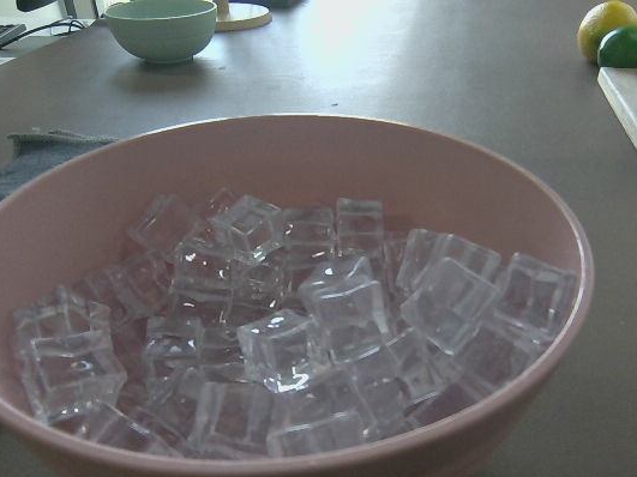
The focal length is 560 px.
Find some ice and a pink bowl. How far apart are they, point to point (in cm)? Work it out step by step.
Ice: pixel (269, 352), depth: about 19.7 cm
Pink bowl: pixel (58, 230), depth: about 21.7 cm
Gap in the image plane: about 9.6 cm
Depth gap = 21.7 - 19.7 = 2.0 cm
Total distance = sqrt(gap in the image plane^2 + depth gap^2) = sqrt(9.6^2 + 2.0^2) = 9.8 cm
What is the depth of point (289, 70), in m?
0.658
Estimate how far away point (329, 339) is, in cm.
19.8
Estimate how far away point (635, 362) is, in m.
0.269
